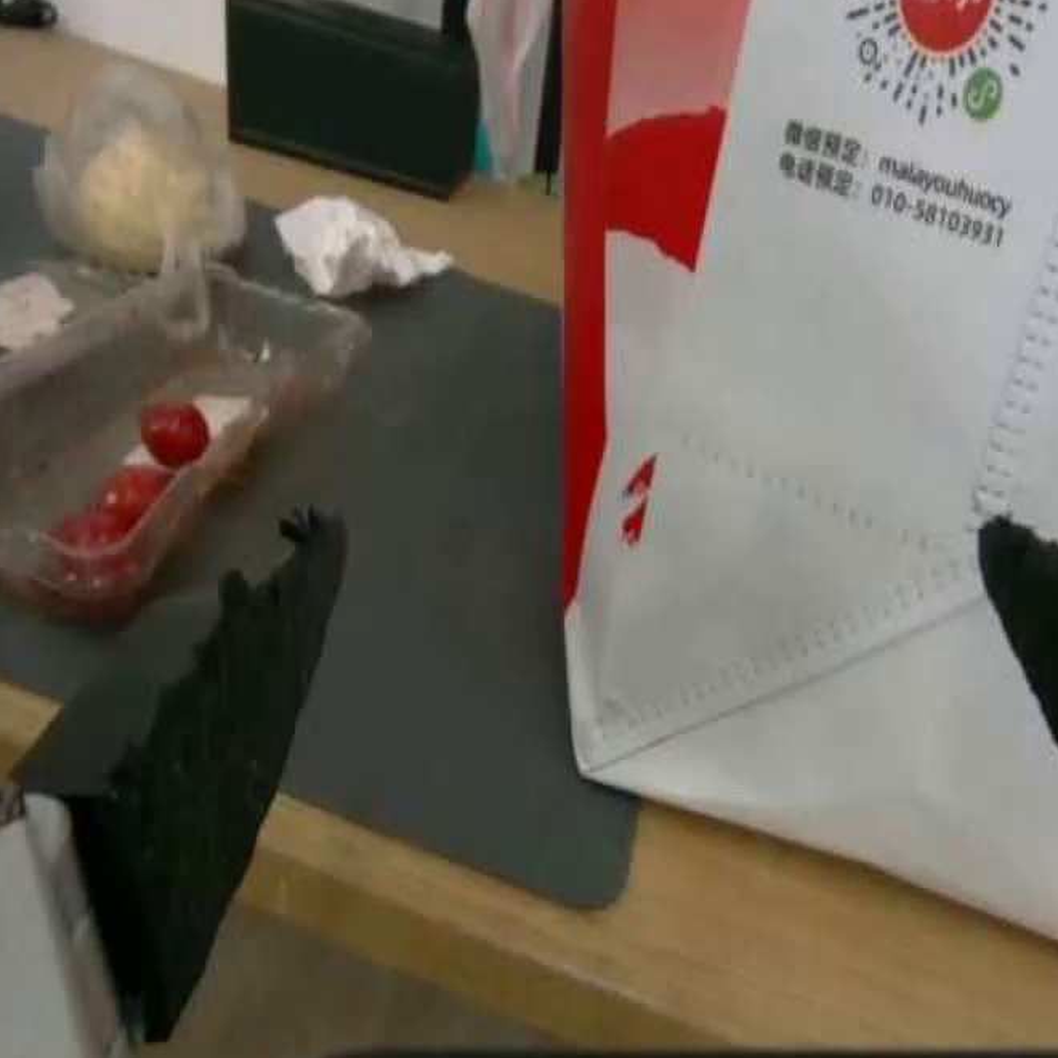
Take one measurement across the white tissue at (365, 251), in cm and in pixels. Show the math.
Actual size ~ 5.0 cm
Edge pixels: (357, 205), (372, 285)
Apparent size = sqrt((372 - 357)**2 + (285 - 205)**2) = 81 px
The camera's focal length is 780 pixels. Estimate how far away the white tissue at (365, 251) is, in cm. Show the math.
Depth = focal length * actual size / apparent size = 780 * 5.0 / 81 = 48.1 cm
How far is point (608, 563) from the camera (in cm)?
24.6
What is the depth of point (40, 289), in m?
0.39
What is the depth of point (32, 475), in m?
0.31
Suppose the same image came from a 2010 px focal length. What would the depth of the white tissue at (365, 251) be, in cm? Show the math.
Depth = focal length * actual size / apparent size = 2010 * 5.0 / 81 = 124.1 cm
